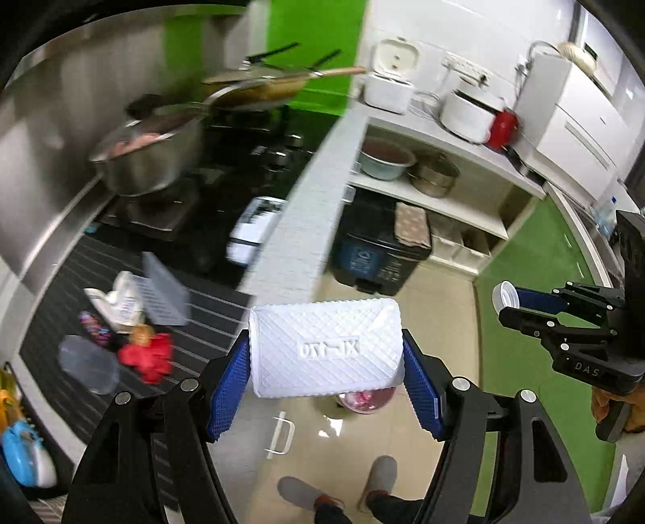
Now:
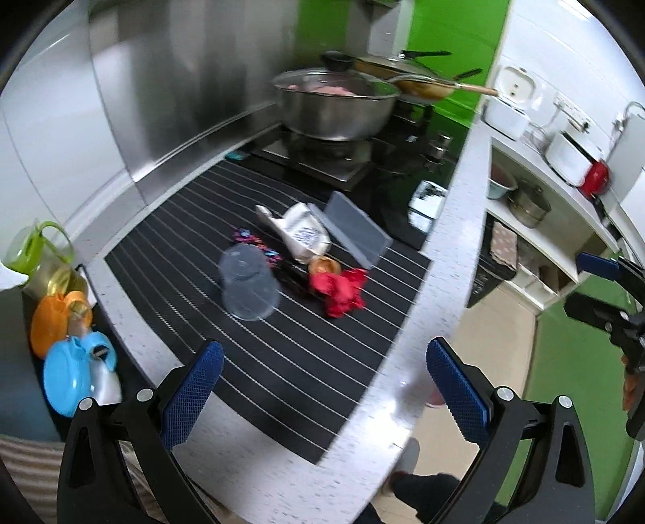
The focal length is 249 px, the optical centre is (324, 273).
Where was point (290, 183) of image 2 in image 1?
[127, 247]
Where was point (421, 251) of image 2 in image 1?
[240, 288]
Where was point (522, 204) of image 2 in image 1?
[425, 177]
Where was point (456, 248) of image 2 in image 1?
[289, 269]
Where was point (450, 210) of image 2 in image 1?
[288, 223]
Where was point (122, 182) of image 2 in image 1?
[12, 284]
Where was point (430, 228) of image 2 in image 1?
[254, 256]
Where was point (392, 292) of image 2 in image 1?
[206, 344]
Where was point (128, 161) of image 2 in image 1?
[12, 263]
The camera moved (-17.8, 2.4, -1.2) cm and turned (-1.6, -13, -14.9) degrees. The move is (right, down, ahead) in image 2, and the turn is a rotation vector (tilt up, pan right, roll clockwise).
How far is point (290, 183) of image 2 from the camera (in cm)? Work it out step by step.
In image 1: (127, 247)
Lens distortion: too large to triangulate
Estimated depth ≈ 40.0 cm
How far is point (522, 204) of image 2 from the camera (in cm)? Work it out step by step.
In image 1: (425, 177)
Lens distortion: too large to triangulate
Estimated depth ≈ 93.9 cm
